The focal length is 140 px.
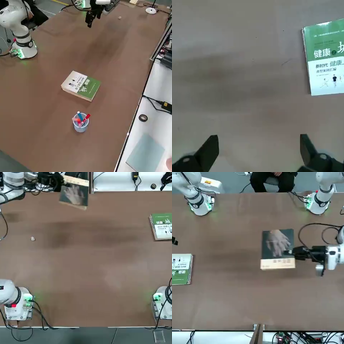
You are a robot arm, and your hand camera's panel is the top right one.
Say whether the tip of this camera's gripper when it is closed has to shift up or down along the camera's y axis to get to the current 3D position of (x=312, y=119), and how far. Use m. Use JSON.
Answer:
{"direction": "down", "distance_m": 0.082}

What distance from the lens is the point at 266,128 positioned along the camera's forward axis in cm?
62.2

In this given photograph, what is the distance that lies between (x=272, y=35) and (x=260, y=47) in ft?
0.210

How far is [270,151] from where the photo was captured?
0.651 metres

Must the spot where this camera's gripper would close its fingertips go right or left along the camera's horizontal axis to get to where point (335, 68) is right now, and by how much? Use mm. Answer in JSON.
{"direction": "right", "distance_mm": 256}

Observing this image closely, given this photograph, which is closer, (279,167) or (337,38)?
(337,38)

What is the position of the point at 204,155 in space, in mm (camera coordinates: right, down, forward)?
(-42, 55, 112)

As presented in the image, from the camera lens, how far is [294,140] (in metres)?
0.604

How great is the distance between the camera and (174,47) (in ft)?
2.046

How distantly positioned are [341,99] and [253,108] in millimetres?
359

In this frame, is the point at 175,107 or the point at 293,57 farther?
the point at 175,107

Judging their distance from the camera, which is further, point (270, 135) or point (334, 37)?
point (270, 135)

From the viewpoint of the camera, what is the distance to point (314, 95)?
1.739 ft

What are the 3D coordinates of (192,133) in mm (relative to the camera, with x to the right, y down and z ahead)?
(-336, 246, 737)

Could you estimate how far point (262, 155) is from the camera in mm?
667

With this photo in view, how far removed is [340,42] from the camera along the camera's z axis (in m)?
0.423

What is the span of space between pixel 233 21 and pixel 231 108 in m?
0.366

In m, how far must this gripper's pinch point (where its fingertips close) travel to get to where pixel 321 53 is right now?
0.394

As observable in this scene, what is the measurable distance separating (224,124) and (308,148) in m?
0.609

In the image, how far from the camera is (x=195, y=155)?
10.9 centimetres

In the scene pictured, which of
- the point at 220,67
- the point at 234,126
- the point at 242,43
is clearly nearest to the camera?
the point at 242,43

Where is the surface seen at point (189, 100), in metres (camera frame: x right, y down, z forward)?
(-0.325, 0.068, 0.683)

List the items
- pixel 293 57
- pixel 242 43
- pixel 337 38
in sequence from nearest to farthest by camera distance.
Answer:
pixel 337 38
pixel 293 57
pixel 242 43

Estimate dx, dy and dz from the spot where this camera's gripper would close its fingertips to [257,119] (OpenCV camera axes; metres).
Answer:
(-0.003, 0.094, 0.465)

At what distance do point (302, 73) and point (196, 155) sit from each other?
47.3cm

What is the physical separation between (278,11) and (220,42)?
0.834 ft

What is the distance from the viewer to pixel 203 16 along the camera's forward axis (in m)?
0.557
